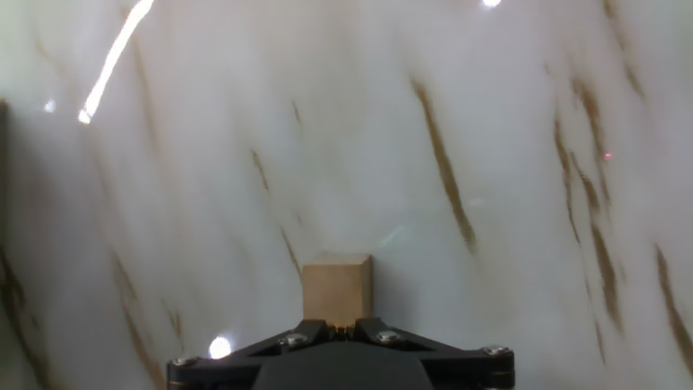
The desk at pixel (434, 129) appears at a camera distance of 254 millimeters.
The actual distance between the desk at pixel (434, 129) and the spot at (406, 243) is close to 61 millimeters.
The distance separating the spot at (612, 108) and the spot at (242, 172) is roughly 194 millimeters.
